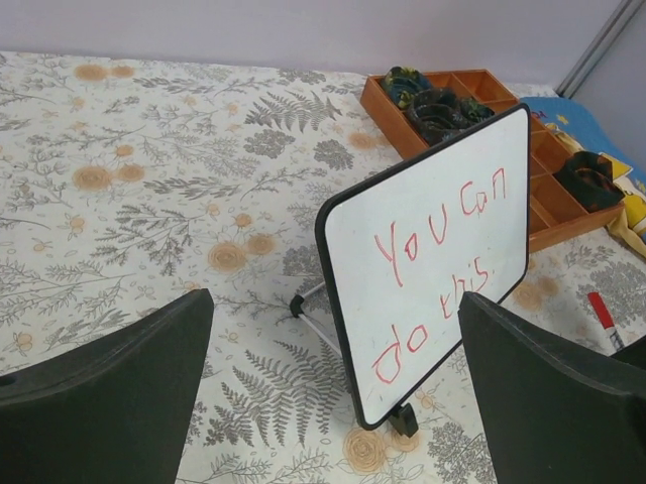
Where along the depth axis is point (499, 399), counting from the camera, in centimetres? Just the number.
11.1
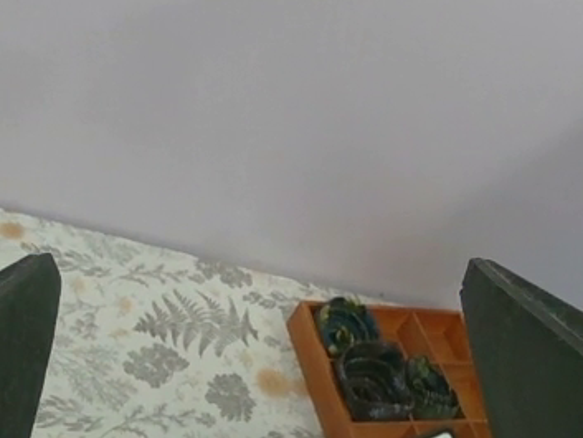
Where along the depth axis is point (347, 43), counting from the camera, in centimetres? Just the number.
75.0
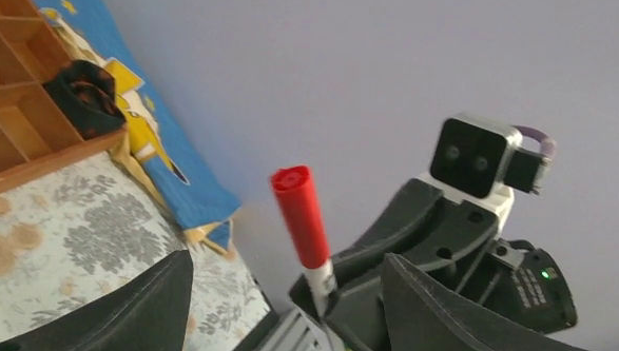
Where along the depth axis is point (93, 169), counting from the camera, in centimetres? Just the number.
57.2
